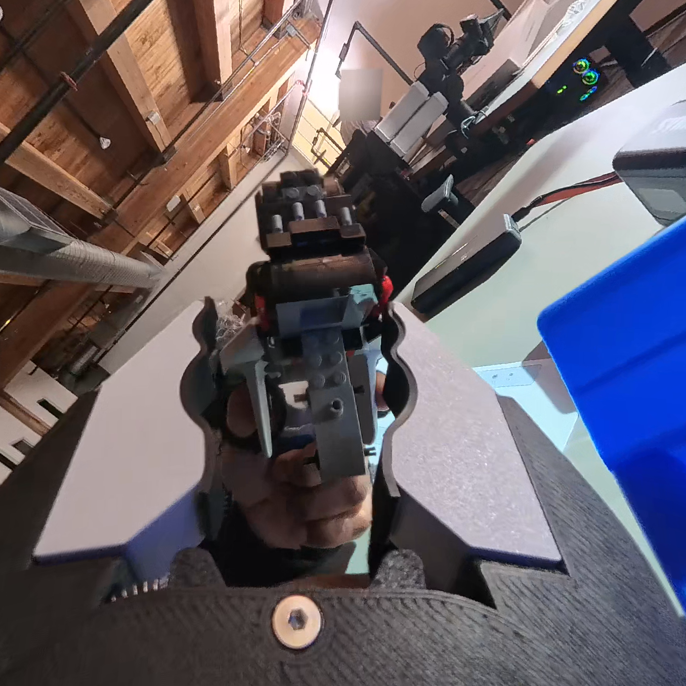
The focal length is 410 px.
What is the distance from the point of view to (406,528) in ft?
0.235

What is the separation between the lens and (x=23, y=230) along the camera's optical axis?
2645 millimetres

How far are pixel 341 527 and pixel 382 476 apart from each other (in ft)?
0.547

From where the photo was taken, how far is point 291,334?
0.514 feet

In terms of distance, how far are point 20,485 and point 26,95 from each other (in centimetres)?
440.7

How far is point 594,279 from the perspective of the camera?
0.119 m

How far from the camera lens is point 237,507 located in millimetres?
267

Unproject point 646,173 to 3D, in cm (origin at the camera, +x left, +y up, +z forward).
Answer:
(-16.4, 9.3, 24.6)

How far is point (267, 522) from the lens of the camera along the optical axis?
0.254 m

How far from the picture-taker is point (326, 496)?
0.727ft

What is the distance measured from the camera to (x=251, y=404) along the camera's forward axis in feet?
0.613

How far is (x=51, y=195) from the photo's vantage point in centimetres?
417.4

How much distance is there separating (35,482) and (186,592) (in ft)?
0.119

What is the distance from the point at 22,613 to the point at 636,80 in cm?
157.9

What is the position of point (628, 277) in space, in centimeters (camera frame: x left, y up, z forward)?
(-7.2, 1.7, 11.5)

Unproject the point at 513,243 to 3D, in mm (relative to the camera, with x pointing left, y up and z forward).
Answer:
(-163, 97, 425)

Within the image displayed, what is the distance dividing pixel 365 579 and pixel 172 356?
218mm

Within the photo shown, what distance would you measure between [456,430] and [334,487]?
0.498ft
